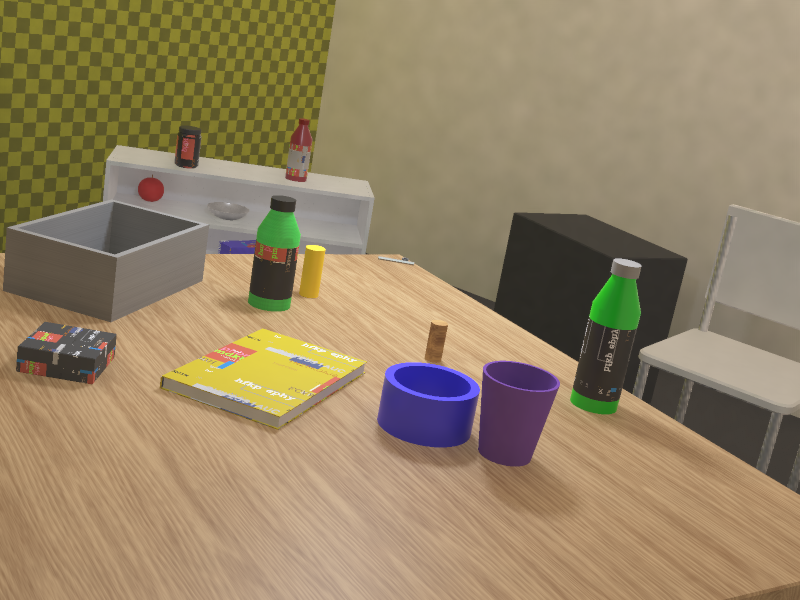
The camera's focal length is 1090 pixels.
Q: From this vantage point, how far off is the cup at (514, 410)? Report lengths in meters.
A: 1.00m.
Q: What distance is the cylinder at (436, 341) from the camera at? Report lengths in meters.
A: 1.24m.
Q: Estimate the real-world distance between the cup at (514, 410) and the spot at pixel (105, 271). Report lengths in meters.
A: 0.48m.
